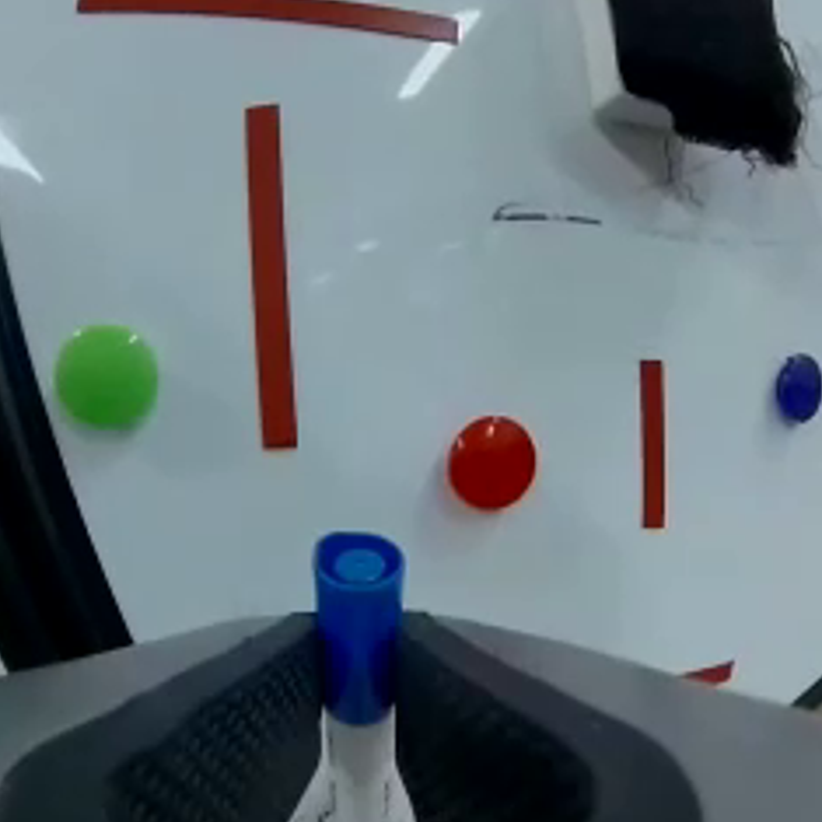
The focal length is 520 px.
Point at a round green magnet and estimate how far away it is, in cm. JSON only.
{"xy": [110, 369], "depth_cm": 13.8}
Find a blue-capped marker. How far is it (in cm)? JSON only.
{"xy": [358, 568], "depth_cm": 10.2}
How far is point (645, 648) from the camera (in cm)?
18.1
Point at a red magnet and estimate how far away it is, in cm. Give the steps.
Pixel: (487, 463)
Endpoints: (493, 417), (493, 508)
Span in the image = 508 - 417 = 91 px
Real span ≈ 2.9 cm
Distance from the camera = focal length · real span / span in the image = 520 · 2.9 / 91 = 16.6 cm
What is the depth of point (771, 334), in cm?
19.5
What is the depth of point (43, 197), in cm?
14.3
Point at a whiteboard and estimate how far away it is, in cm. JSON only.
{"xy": [512, 306], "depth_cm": 17.1}
